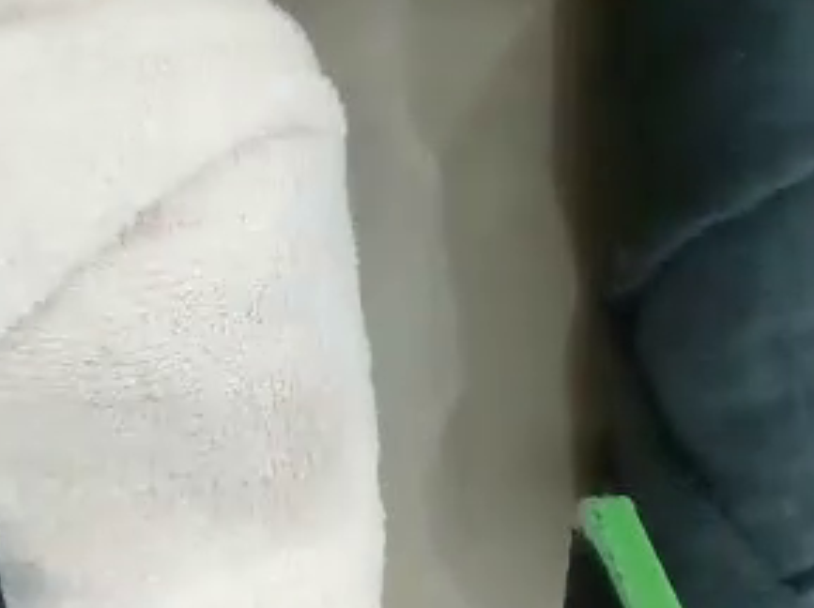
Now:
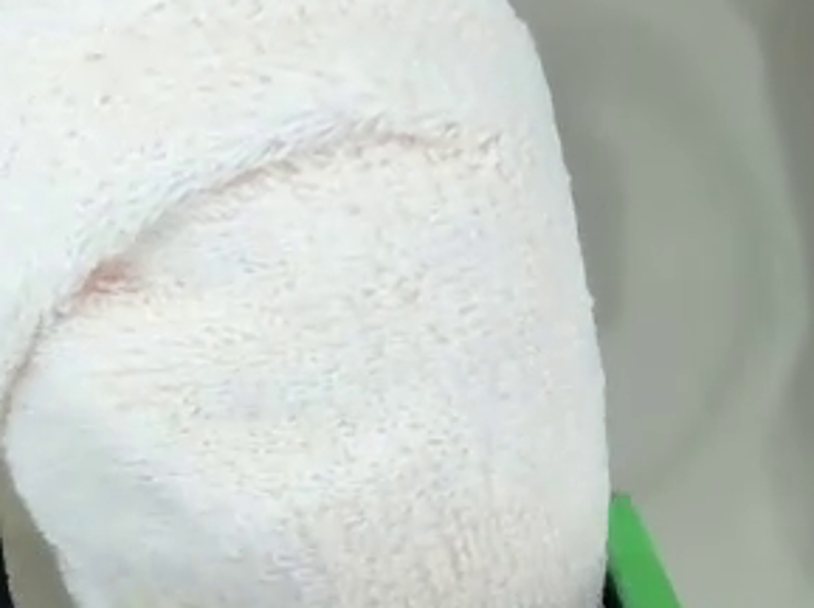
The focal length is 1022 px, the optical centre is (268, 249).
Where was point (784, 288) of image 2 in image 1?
[446, 360]
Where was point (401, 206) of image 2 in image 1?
[207, 251]
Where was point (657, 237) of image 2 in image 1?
hidden
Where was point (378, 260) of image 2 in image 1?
[189, 287]
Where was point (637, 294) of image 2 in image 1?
hidden
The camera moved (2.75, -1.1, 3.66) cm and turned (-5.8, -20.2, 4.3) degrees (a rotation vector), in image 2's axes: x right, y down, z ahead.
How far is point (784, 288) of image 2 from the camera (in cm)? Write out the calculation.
Same point in image 1: (446, 360)
Lens distortion: too large to triangulate
Depth by eye ≈ 19.0 cm
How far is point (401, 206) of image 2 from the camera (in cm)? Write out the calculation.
Same point in image 1: (207, 251)
Lens distortion: small
Corrected for the turn = (207, 251) rotated by (5.8, 20.2, -4.3) degrees = (573, 135)
Disparity in x = 573 - 401 = 172 px
Pixels from centre = 573 - 268 = 305 px
Depth = (focal length * move right - pixels from centre * move ahead) / disparity = (1022 * 2.75 - 305 * 3.66) / 172 = (2810.5 - 1116.3) / 172 = 1694.2 / 172 = 9.8 cm
